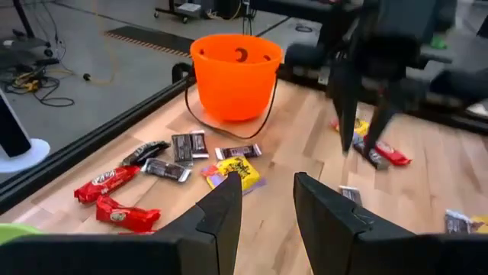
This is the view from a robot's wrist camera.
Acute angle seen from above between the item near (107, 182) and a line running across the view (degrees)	52
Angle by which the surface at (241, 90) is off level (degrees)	82
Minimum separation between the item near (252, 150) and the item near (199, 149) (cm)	1.3
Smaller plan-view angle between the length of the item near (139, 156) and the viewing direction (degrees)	37
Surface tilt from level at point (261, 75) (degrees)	82
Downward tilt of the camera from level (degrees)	39
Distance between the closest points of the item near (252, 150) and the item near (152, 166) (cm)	5.7
